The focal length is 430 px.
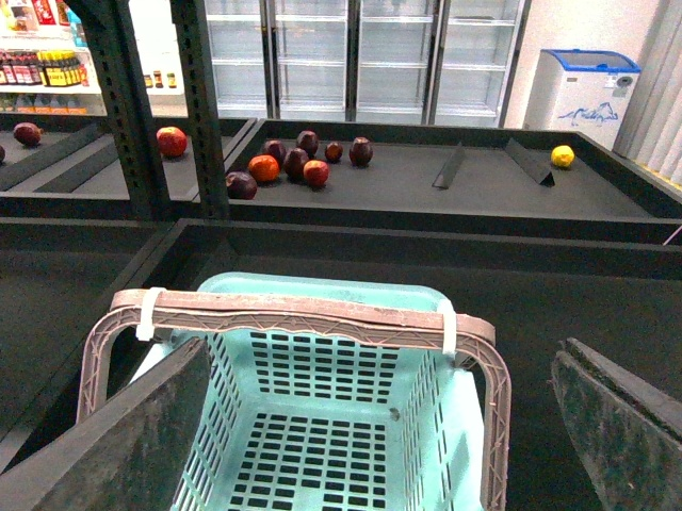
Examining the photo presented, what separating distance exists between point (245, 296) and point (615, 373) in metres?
0.252

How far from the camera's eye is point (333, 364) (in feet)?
1.798

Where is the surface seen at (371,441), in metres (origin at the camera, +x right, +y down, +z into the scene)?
(0.039, 0.227, 0.533)

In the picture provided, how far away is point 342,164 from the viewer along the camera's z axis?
1.445 meters

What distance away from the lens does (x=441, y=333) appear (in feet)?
0.896

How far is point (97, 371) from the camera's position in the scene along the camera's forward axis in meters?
0.309

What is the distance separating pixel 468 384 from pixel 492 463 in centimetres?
9.6

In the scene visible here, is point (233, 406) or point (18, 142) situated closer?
point (233, 406)

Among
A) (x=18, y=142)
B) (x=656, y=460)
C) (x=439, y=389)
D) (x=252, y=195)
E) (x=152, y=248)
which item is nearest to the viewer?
(x=656, y=460)

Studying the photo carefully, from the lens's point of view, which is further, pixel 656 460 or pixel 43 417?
pixel 43 417

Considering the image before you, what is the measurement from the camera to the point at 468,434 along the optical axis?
0.326 metres

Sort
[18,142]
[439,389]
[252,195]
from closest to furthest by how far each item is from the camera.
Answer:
[439,389] < [252,195] < [18,142]

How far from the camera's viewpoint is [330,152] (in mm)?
1429

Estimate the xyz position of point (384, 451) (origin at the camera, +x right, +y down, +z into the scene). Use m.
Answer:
(0.054, 0.236, 0.522)

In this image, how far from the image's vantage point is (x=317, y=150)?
4.835 ft

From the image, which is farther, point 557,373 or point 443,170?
point 443,170

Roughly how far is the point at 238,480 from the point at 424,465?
0.716 feet

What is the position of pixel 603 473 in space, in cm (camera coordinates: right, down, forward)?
(5.3, 4.3, 8.4)

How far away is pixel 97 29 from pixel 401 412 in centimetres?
78.1

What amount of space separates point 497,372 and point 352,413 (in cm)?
34.0

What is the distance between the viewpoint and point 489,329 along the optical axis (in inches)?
11.01

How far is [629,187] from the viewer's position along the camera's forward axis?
1225 mm

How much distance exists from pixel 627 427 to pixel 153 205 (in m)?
0.962
